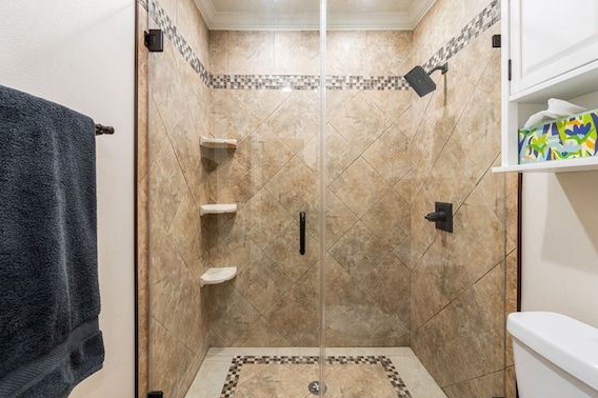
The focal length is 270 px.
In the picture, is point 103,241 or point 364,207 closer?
point 103,241

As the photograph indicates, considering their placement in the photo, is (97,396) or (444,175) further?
(444,175)

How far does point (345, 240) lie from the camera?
4.94 feet

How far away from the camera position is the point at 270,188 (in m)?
1.50

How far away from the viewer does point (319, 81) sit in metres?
1.45

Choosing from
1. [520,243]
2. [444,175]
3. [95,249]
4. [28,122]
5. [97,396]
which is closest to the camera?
[28,122]

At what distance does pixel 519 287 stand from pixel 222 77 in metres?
1.77

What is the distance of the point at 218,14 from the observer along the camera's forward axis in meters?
1.43

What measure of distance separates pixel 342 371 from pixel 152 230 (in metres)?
1.23

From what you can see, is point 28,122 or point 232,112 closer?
point 28,122

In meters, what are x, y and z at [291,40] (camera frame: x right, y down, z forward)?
(-0.04, -0.86, 1.44)

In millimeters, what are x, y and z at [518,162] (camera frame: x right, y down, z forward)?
(754, -126, 901)

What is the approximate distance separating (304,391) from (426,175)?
1.32 meters

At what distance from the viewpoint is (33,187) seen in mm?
597

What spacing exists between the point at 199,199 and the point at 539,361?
4.93 ft

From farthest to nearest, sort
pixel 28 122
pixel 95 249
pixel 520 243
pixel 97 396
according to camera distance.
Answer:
pixel 520 243 → pixel 97 396 → pixel 95 249 → pixel 28 122

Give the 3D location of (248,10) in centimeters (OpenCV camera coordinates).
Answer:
(-27, -101, 143)

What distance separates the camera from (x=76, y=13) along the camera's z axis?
83cm

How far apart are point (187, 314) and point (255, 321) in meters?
0.36

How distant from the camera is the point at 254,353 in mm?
1568

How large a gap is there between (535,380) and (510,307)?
1.59ft

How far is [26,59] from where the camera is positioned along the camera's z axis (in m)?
0.70

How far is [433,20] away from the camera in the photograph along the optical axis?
1.44 metres
